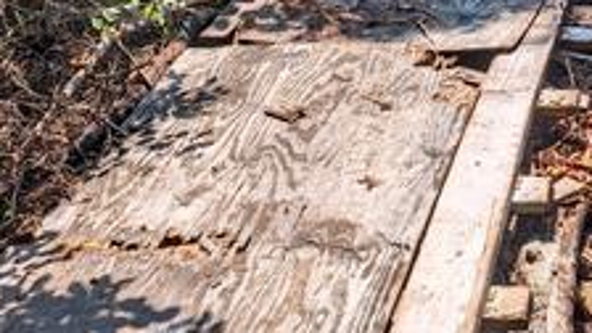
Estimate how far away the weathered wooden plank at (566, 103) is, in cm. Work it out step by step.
Edges: (536, 101), (589, 105)
Real size: about 21.6 cm
Size in pixels = sqrt((589 - 536)^2 + (105 - 101)^2) = 53 px
Focal length: about 1340 px
Distance from the camera = focal length * real size / size in pixels = 1340 * 21.6 / 53 = 546.1 cm
